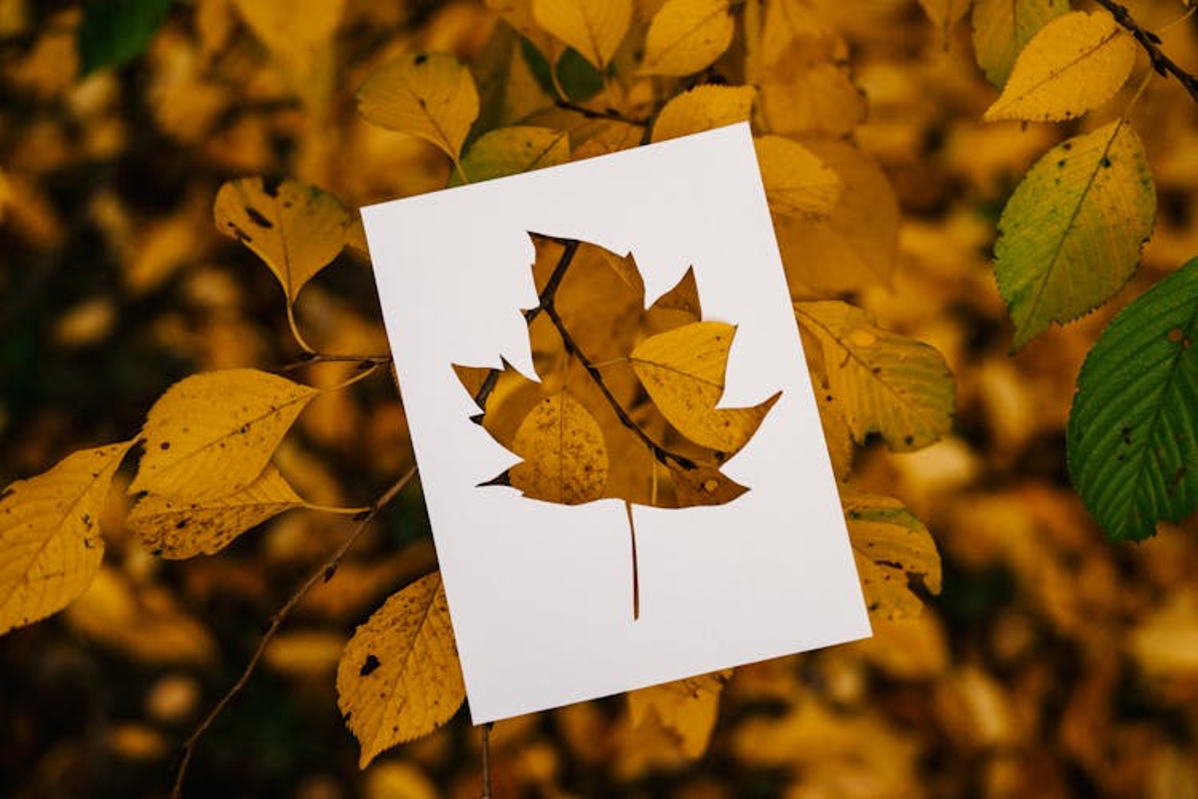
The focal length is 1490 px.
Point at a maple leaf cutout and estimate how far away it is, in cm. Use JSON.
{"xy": [614, 390], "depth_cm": 45.0}
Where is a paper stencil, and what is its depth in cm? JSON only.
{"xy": [612, 422], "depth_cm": 44.2}
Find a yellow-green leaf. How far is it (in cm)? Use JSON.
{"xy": [1074, 229], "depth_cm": 40.2}
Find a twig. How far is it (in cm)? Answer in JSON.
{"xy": [582, 358], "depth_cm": 40.6}
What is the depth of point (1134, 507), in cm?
40.4
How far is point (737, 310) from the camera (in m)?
0.433
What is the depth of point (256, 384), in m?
0.402
